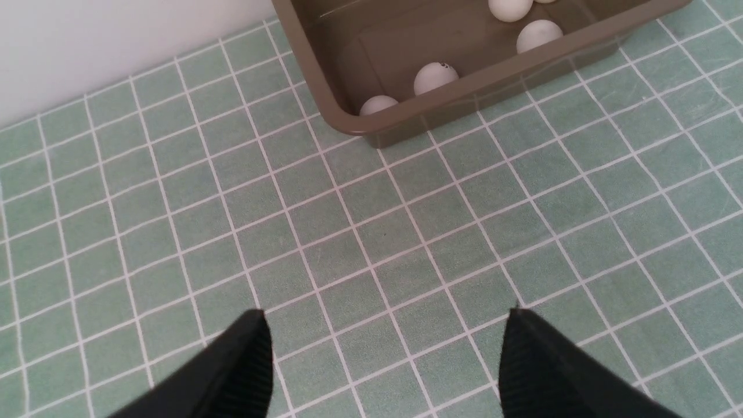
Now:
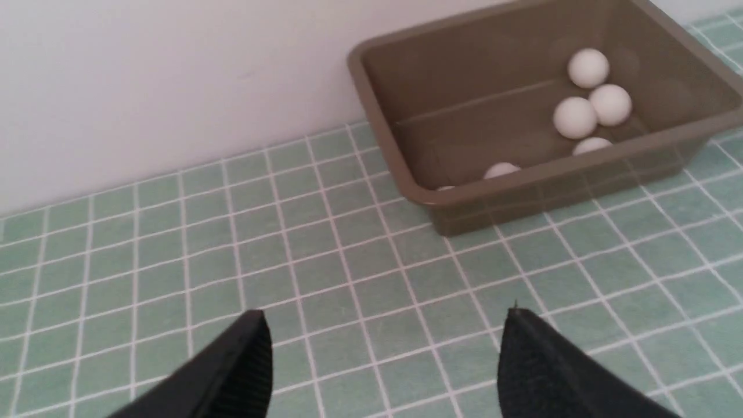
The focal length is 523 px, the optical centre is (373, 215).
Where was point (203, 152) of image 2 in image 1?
[104, 72]
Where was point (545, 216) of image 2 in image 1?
[479, 115]
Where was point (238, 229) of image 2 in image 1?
[160, 160]
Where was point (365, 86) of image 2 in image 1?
out of view
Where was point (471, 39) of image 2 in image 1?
out of view
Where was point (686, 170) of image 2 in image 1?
[621, 49]
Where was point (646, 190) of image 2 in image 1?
[580, 75]
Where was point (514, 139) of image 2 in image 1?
[443, 26]
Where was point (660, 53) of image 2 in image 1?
out of view
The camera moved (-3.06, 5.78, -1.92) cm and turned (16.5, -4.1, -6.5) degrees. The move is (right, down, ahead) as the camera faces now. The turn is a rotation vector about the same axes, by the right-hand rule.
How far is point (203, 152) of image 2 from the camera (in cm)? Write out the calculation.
Match in image 1: (104, 72)
Lens distortion: small
Corrected for the turn = (104, 72) rotated by (-16.5, 4.1, 6.5) degrees = (168, 203)
Disparity in y = 203 - 152 = 51 px
Pixels from centre = 203 - 215 = -12 px
Depth = (focal length · move down - pixels from centre · move ahead) / disparity = (523 · 5.78 - (-12) · (-1.92)) / 51 = (3022.94 - 23.04) / 51 = 2999.9 / 51 = 58.8 cm
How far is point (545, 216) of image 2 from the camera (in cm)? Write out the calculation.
Match in image 1: (479, 115)
Lens distortion: small
Corrected for the turn = (479, 115) rotated by (-16.5, 4.1, 6.5) degrees = (520, 281)
Disparity in y = 281 - 216 = 65 px
Pixels from centre = 281 - 215 = 66 px
Depth = (focal length · move down - pixels from centre · move ahead) / disparity = (523 · 5.78 - 66 · (-1.92)) / 65 = (3022.94 - (-126.72)) / 65 = 3149.66 / 65 = 48.5 cm
